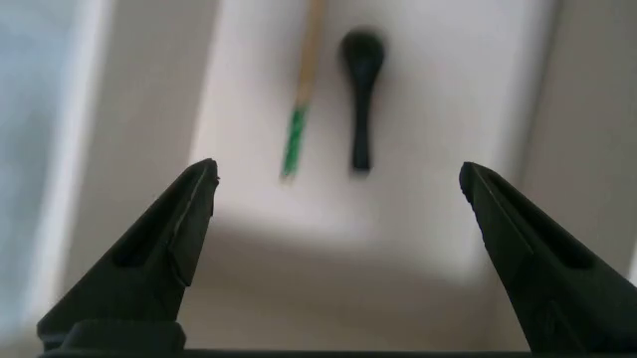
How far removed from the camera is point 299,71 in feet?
1.09

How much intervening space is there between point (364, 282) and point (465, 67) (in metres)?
0.23

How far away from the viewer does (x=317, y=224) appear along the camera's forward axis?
329 millimetres

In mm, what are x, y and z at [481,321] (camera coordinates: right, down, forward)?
(154, 135, 302)

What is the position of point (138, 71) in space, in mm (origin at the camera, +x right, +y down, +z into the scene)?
(-131, -78, 238)

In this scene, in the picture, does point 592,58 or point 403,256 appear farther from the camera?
point 403,256

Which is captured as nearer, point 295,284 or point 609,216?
point 609,216

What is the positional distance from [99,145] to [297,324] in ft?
0.67

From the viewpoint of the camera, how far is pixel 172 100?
0.29m

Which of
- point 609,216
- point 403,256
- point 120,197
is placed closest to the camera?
point 609,216

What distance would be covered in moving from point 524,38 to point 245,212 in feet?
1.05

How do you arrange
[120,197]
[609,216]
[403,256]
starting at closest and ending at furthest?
1. [609,216]
2. [120,197]
3. [403,256]

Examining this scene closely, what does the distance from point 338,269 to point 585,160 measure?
219 mm

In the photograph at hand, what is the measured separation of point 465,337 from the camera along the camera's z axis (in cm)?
30.2

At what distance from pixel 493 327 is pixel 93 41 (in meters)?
0.38

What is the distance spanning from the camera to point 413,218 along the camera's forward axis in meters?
0.32

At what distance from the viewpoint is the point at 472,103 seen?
12.23 inches

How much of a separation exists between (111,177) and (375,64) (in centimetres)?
24.4

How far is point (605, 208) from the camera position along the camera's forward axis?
194 millimetres

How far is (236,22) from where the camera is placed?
13.36 inches

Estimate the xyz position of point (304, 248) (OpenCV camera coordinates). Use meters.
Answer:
(-0.013, 0.072, 0.330)

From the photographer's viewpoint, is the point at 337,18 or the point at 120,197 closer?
the point at 120,197

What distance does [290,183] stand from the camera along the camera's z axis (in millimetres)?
332
